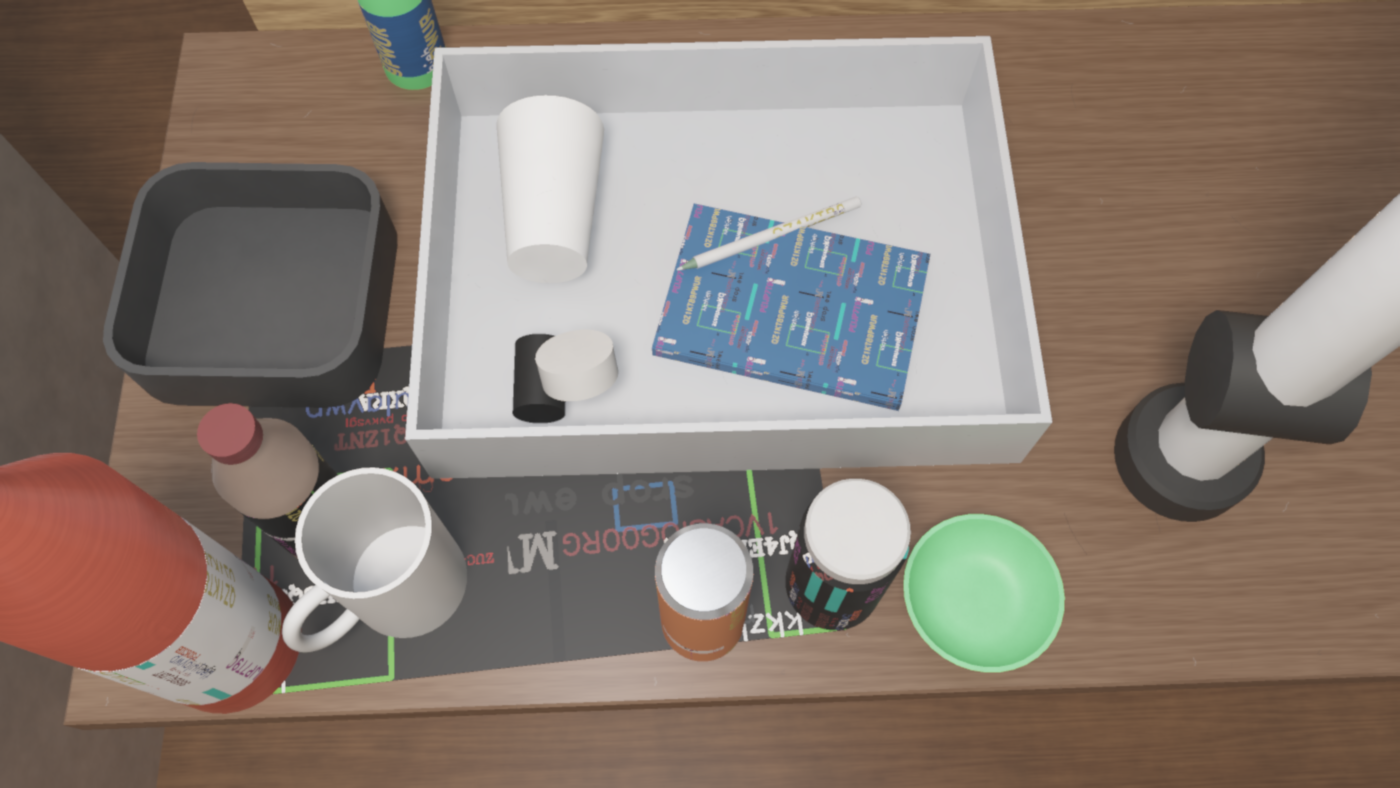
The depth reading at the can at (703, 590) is 613 mm.
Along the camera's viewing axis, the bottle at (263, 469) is 628 mm out.
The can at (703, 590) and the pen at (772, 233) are 314 mm apart.
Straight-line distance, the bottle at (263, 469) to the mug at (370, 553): 142 mm.
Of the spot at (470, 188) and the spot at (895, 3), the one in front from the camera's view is the spot at (470, 188).
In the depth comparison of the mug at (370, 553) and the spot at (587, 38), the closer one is the mug at (370, 553).
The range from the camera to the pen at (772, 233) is 830 mm.
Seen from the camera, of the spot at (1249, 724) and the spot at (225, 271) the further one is the spot at (1249, 724).
